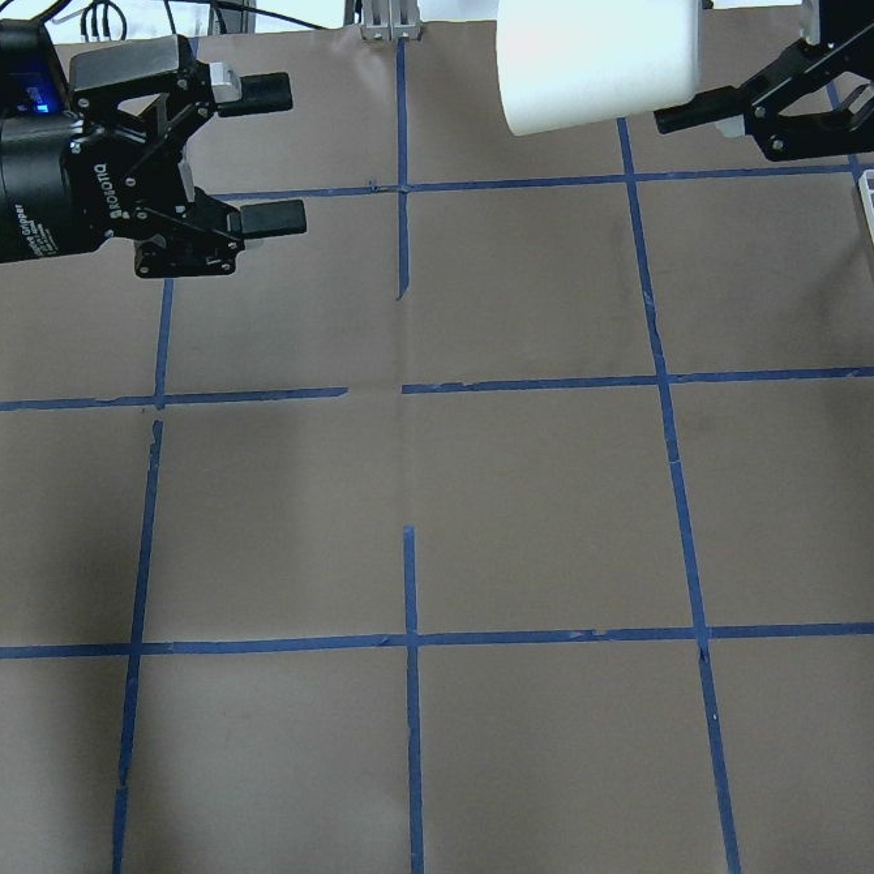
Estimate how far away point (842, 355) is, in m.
0.87
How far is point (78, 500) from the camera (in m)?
0.86
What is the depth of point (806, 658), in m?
0.76
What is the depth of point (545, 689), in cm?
76.4
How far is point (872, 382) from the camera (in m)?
0.86
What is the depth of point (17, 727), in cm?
77.0
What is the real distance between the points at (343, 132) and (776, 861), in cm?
81.1
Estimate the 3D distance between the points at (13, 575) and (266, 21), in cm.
77.8
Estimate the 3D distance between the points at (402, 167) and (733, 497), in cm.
48.4
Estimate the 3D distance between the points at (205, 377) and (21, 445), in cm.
18.7
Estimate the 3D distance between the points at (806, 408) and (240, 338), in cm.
54.9
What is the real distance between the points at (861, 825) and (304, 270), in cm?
69.4
